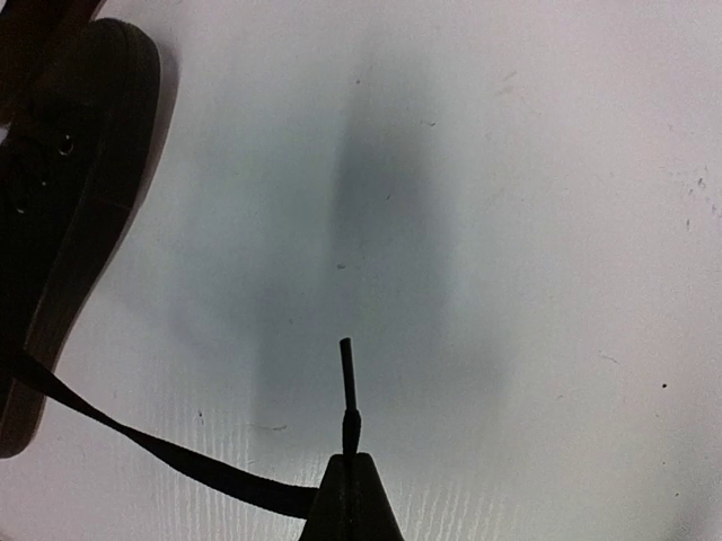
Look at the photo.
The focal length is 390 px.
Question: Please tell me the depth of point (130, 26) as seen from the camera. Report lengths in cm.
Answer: 15.1 cm.

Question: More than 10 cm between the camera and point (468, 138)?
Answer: Yes.

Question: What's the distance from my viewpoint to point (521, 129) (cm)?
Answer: 16.8 cm.

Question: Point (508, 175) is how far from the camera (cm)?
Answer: 16.5 cm.

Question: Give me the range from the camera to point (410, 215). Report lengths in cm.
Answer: 16.4 cm.

